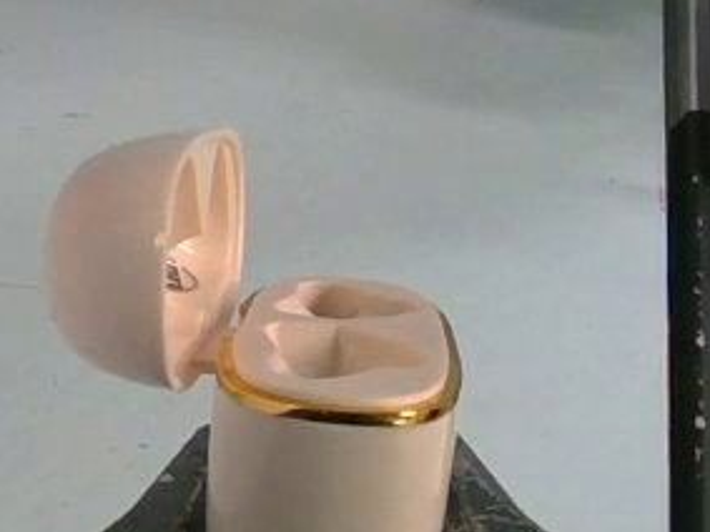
nearer the camera, the spot at (272, 415) or the spot at (415, 116): the spot at (272, 415)
the spot at (415, 89) depth from viewpoint: 43.1 centimetres
the spot at (227, 513) distance to camera: 9.7 centimetres
the spot at (151, 304) depth: 9.3 centimetres
